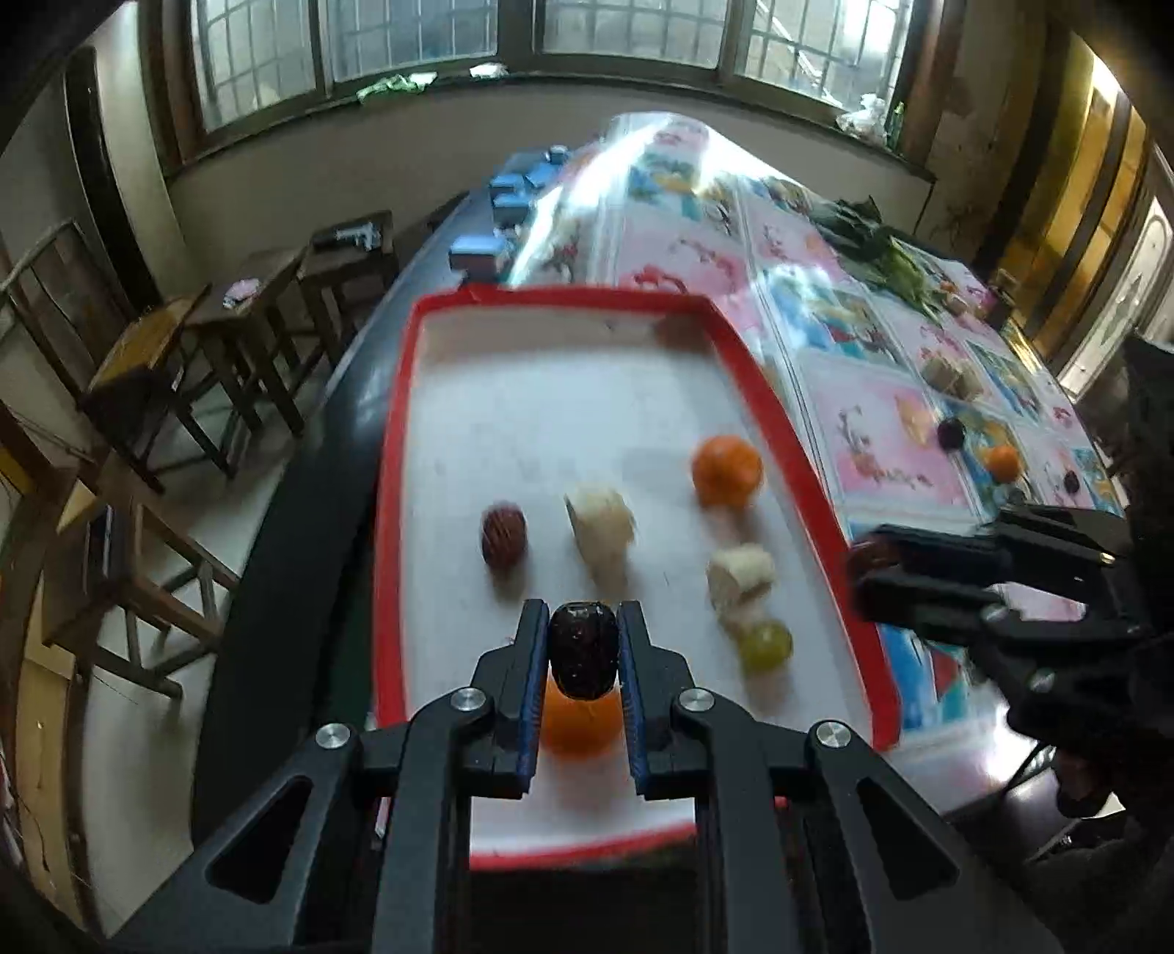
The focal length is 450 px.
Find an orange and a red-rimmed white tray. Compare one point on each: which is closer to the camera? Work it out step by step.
Orange: at (727, 465), depth ≈ 20.7 cm
Red-rimmed white tray: at (523, 395), depth ≈ 25.8 cm
Depths: 20.7 < 25.8
Answer: orange
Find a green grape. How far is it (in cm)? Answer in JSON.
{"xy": [764, 647], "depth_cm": 17.0}
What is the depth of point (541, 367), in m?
0.272
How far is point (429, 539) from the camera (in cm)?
20.4
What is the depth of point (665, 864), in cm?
13.6
